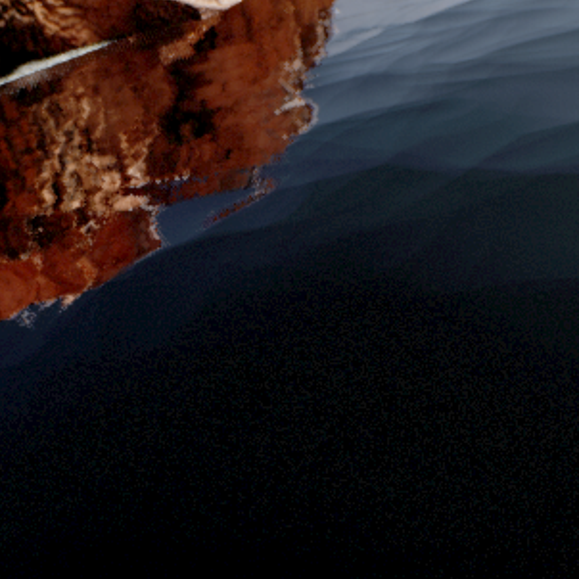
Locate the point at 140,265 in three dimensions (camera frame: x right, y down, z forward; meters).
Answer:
(-3.30, -0.54, 13.00)

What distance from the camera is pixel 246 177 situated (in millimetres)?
16140

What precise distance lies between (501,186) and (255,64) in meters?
16.1

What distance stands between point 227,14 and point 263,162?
27.0 metres

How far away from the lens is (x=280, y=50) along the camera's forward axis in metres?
27.5

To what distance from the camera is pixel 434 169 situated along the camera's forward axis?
14563 millimetres

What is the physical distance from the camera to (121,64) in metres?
33.3

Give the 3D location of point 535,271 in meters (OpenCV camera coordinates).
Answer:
(3.73, -0.30, 10.79)

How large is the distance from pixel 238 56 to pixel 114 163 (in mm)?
11767

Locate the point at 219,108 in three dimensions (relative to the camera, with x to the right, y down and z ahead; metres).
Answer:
(-2.67, -6.53, 21.93)

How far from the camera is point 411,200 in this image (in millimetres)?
13523

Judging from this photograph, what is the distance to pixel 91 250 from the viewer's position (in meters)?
14.1

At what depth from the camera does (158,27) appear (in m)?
41.1

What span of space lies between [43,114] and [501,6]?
64.6 feet

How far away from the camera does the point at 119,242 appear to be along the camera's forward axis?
14.2m

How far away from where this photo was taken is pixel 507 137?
604 inches
